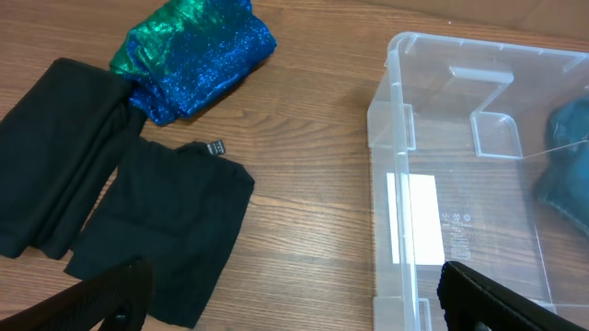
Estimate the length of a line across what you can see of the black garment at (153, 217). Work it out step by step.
Real size ~ 16.4 cm
Edges: (107, 194), (228, 255)
Apparent size = sqrt((228 - 107)**2 + (255 - 194)**2) = 136 px
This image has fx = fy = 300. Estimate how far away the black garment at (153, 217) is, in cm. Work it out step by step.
Distance = focal length * real size / apparent size = 300 * 16.4 / 136 = 36.2 cm
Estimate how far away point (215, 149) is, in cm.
40.4
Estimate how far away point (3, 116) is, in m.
0.400
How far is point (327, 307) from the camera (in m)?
0.365
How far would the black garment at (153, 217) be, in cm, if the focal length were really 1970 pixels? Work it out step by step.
Distance = focal length * real size / apparent size = 1970 * 16.4 / 136 = 237.6 cm
